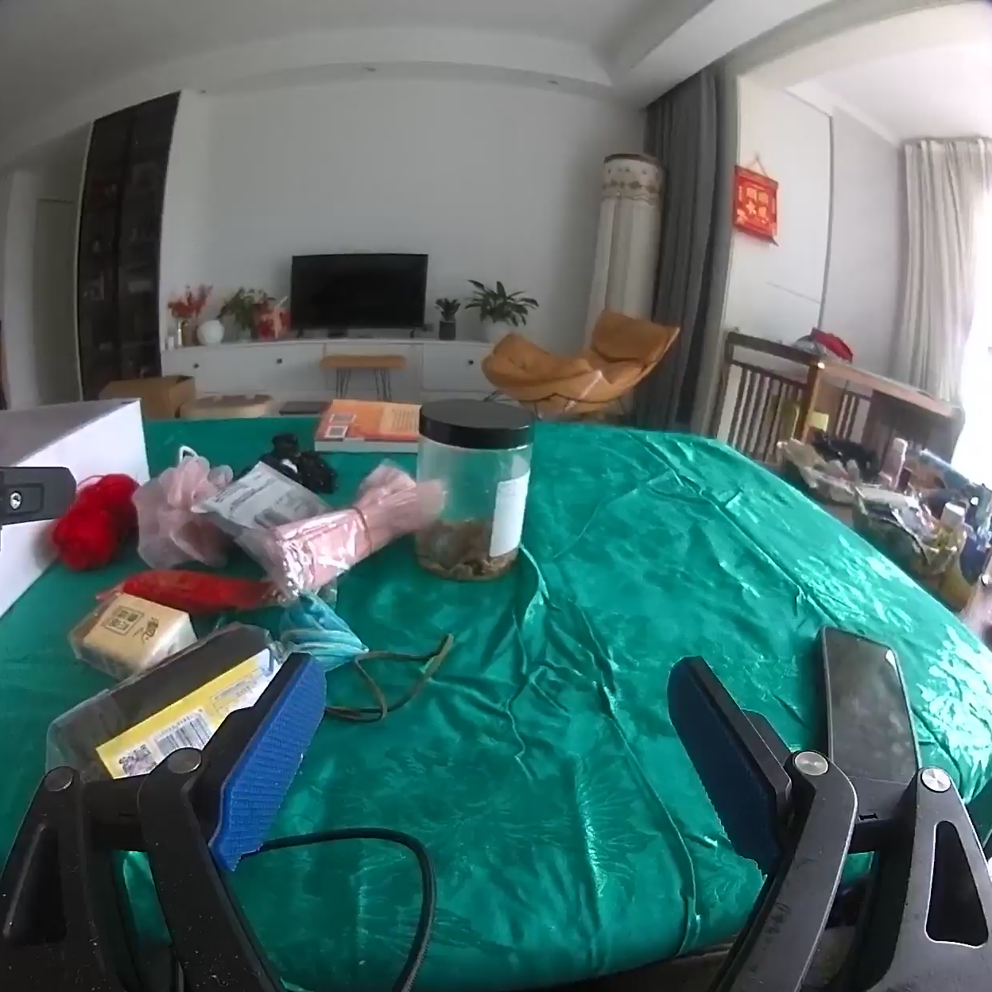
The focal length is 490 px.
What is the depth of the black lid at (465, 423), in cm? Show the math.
Actual size: about 7.7 cm
Endpoints: (419, 420), (531, 428)
Size in the image = sqrt((531 - 419)^2 + (428 - 420)^2) = 112 px
Depth = focal length * actual size / size in the image = 490 * 7.7 / 112 = 33.7 cm
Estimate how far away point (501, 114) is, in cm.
234.9
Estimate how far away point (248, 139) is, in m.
2.177
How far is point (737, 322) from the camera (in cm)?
224.9
